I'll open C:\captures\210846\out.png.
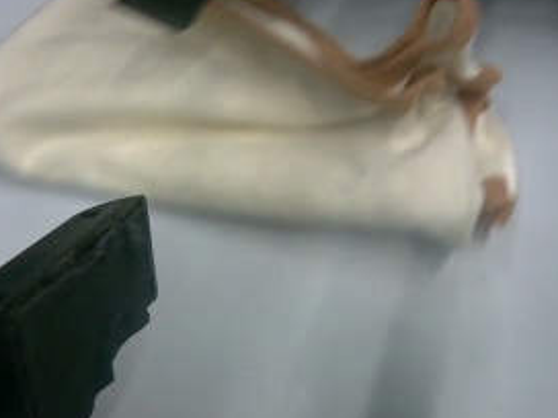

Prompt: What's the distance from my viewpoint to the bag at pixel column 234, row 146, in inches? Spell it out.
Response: seven inches

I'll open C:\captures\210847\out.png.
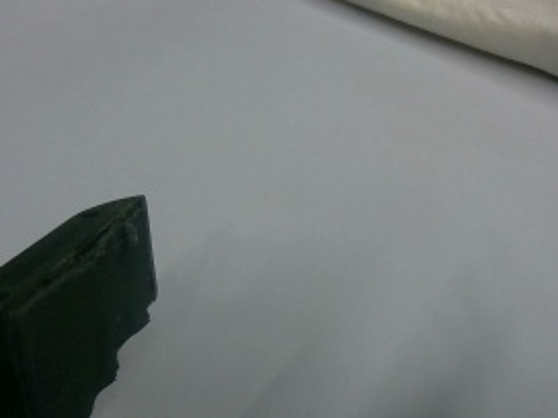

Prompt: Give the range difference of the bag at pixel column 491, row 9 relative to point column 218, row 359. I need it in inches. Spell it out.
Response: four inches

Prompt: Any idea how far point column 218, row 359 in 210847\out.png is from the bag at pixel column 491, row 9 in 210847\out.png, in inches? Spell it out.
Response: nine inches

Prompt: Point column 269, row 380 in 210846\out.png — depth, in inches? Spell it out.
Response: six inches

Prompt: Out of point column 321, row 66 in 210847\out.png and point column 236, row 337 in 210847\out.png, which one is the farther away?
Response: point column 321, row 66 in 210847\out.png

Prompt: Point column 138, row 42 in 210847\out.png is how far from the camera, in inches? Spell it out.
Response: ten inches

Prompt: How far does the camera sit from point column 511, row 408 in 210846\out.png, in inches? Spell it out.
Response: five inches

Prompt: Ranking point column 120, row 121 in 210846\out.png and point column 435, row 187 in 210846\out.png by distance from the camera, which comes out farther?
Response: point column 120, row 121 in 210846\out.png

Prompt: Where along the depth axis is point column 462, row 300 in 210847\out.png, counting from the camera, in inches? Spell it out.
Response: six inches

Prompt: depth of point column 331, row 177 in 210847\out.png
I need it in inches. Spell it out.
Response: seven inches

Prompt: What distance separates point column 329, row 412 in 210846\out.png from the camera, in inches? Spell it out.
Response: six inches

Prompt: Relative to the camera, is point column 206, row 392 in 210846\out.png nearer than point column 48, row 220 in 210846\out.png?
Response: yes

